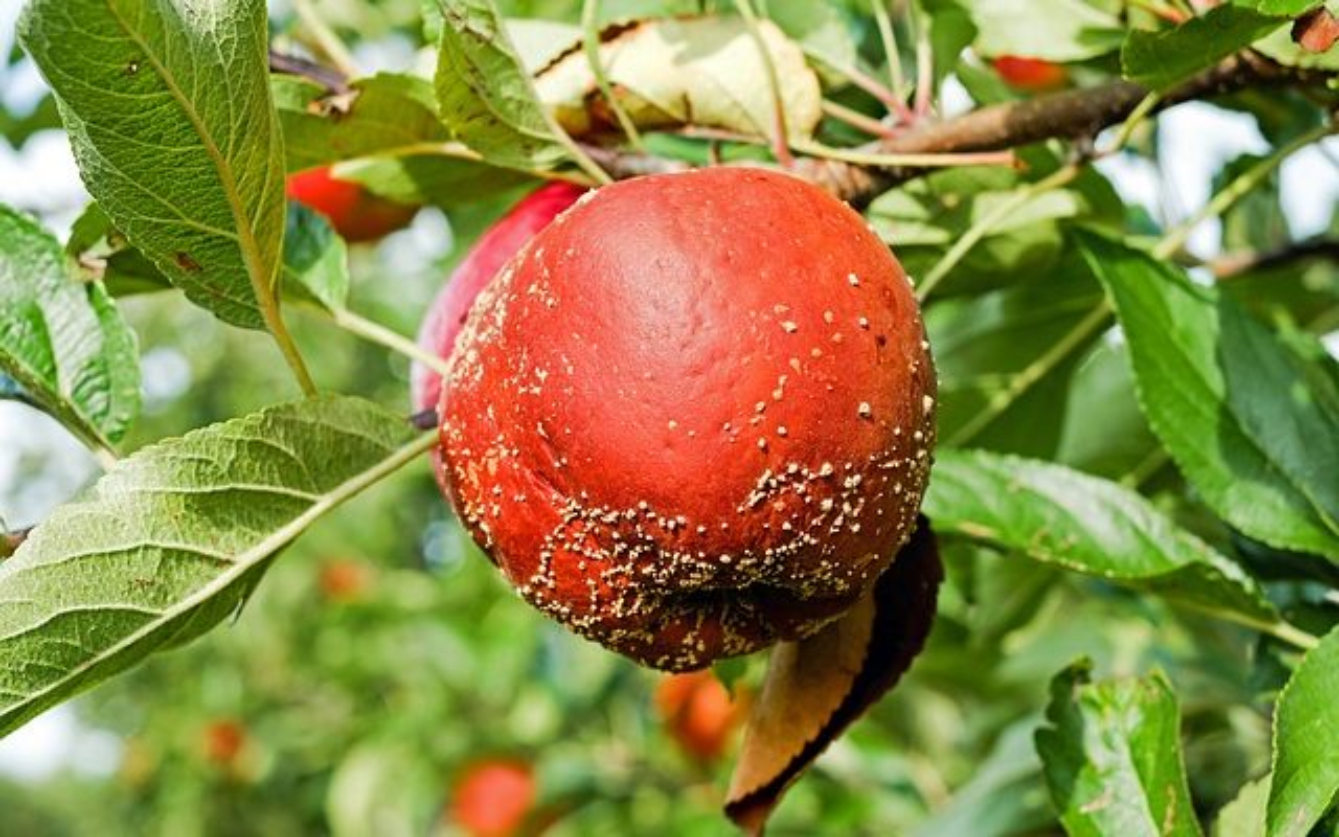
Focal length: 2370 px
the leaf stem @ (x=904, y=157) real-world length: 0.03m
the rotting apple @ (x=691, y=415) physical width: 0.07m
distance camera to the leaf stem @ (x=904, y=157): 0.37m
